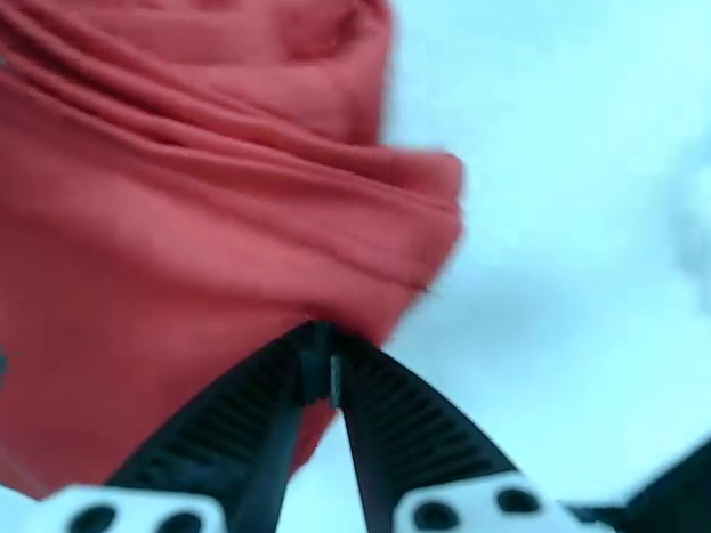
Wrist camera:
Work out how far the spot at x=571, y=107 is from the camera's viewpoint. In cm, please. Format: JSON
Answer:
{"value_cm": 12.5}
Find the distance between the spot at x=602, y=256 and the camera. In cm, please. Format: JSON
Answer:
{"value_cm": 15.0}
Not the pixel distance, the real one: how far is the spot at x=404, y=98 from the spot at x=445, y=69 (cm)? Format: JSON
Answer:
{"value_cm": 1.1}
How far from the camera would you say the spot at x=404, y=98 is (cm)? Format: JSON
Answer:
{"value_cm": 12.4}
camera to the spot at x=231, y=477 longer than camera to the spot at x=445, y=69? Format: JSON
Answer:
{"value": false}
